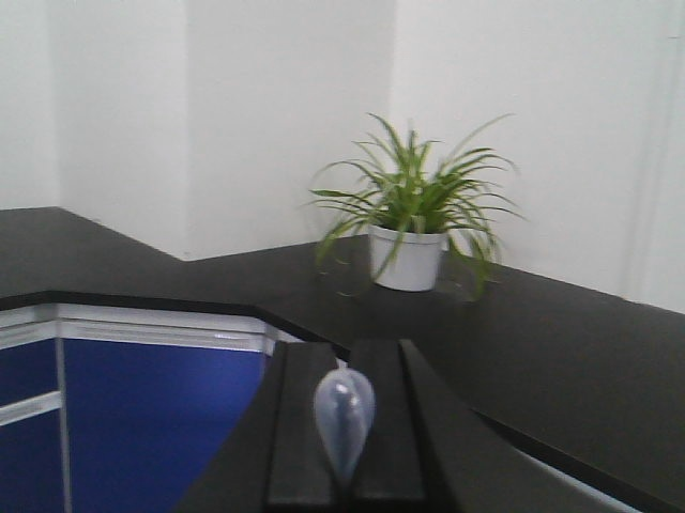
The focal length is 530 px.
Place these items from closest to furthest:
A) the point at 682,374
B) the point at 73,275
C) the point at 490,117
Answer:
1. the point at 682,374
2. the point at 73,275
3. the point at 490,117

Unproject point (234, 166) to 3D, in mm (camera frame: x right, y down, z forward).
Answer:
(-238, -162, 1171)

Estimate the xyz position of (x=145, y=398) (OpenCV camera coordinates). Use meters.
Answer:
(-0.356, 0.288, 0.960)

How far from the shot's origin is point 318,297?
3.301ft

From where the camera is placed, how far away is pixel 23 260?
108.7 centimetres

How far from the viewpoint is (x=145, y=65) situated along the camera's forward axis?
118.2 cm

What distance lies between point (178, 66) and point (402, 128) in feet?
2.27

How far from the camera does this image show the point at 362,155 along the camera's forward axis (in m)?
1.46

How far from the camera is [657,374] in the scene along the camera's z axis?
823 millimetres

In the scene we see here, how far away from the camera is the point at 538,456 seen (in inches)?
25.07

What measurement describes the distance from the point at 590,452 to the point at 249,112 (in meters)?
0.91

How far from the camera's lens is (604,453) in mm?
619

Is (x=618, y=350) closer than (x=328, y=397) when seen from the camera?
No

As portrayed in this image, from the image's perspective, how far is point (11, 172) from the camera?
1.51 meters

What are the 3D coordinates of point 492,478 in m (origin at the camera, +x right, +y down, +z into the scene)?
(0.020, 0.032, 0.070)

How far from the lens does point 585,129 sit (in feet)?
4.03

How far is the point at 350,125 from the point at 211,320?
679 mm

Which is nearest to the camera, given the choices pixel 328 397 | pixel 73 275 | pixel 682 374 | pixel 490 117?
pixel 328 397

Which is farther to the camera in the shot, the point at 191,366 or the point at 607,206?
the point at 607,206

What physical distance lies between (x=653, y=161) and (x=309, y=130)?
30.27 inches

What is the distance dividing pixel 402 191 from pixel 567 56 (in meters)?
0.53

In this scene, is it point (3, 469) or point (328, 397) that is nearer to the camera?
point (328, 397)

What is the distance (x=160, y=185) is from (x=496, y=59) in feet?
2.88
